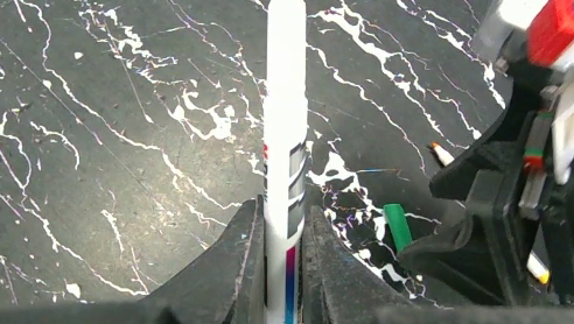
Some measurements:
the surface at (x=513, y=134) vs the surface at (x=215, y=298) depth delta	18.8 centimeters
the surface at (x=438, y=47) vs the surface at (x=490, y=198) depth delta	19.4 centimeters
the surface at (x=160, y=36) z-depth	34.0 centimeters
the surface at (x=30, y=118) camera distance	30.6 centimeters
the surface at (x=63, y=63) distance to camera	31.9 centimeters
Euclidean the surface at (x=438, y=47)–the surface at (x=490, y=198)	22.5 centimeters
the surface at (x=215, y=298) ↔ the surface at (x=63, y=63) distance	28.7 centimeters
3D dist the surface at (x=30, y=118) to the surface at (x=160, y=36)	9.7 centimeters
